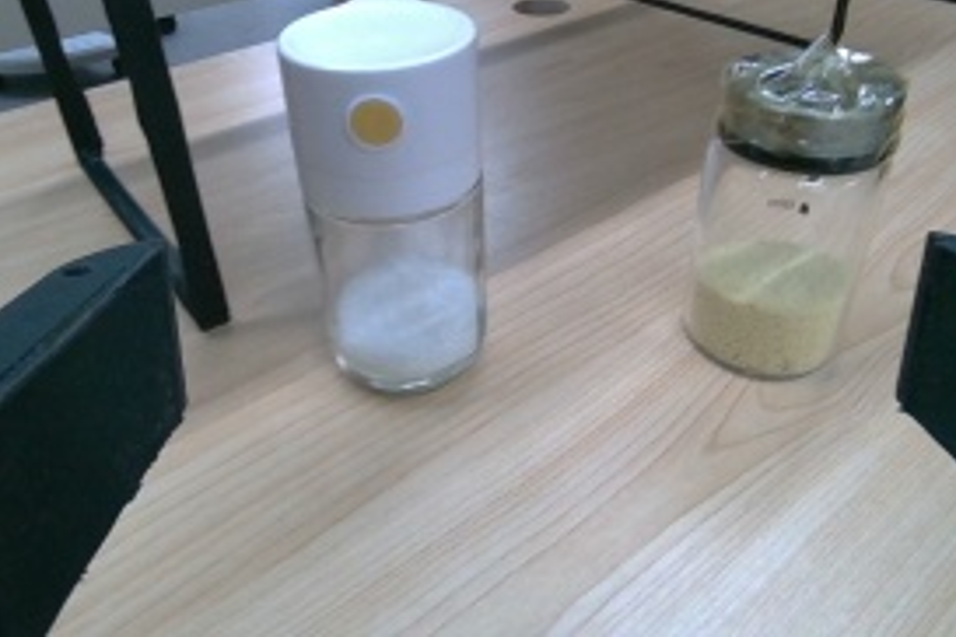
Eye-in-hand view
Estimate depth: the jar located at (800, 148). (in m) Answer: 0.243
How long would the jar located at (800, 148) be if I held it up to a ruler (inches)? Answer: 5.0
